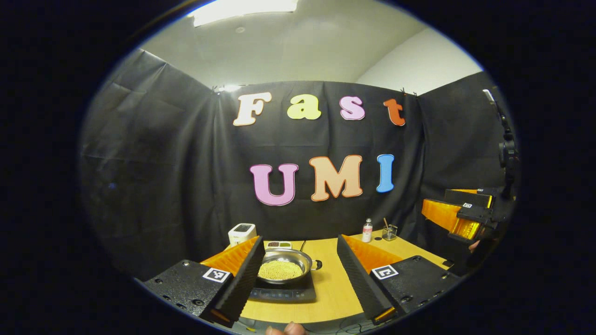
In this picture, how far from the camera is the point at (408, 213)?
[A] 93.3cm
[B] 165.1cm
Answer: [A] 93.3cm
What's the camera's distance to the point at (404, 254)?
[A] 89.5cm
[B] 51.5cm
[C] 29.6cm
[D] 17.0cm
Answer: [B] 51.5cm
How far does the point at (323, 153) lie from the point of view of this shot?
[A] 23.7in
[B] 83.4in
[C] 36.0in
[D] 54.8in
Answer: [C] 36.0in
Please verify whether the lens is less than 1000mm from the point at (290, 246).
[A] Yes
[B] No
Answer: [A] Yes
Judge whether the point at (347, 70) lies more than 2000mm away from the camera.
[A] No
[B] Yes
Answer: [A] No
